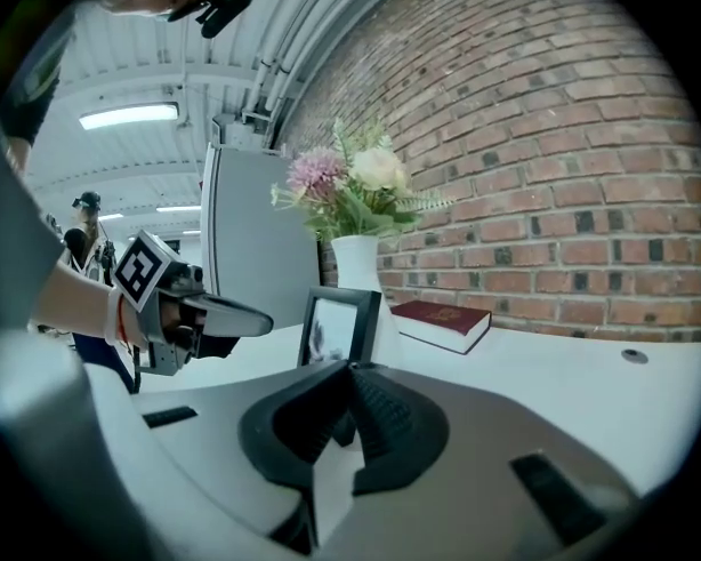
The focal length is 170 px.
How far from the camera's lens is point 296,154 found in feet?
4.010

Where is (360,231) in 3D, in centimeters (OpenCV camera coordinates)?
(1.1, -5.3, 17.8)

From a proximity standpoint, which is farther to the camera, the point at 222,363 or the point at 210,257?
the point at 210,257

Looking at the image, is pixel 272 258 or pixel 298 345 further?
pixel 272 258

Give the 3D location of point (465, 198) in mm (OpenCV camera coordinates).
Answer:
(297, -207, 366)

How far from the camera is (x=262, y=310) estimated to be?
29.08 inches

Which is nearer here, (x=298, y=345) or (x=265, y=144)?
(x=298, y=345)

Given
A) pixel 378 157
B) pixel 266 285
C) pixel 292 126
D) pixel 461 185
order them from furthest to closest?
pixel 292 126
pixel 266 285
pixel 461 185
pixel 378 157

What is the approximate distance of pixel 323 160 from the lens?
138 millimetres

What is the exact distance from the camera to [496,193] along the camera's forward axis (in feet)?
0.992

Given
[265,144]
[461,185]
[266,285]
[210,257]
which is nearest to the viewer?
[461,185]

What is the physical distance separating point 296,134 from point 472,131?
1548 mm

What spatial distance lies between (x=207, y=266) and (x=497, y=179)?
3.297ft

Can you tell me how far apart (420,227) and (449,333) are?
328 millimetres

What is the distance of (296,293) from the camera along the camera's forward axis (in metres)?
0.840

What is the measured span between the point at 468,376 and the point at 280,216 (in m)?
0.885

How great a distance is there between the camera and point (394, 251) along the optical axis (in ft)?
1.912

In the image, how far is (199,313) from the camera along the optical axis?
5.52 inches

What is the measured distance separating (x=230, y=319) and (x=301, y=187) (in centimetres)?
14.6

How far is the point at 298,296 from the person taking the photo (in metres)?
0.848

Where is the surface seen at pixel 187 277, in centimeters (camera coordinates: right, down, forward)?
(-20.4, -0.1, 16.6)

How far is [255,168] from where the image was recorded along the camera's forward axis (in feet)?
2.170
